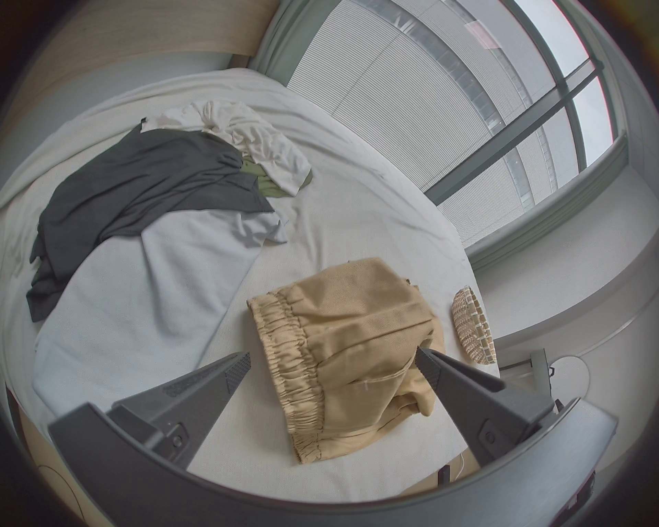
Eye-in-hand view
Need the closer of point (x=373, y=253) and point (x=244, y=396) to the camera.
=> point (x=244, y=396)
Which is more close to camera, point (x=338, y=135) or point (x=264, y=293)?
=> point (x=264, y=293)
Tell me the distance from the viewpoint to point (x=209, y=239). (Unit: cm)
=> ~18.7cm
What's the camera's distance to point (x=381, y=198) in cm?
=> ~57.9cm
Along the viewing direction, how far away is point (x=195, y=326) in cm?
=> ~14.7cm
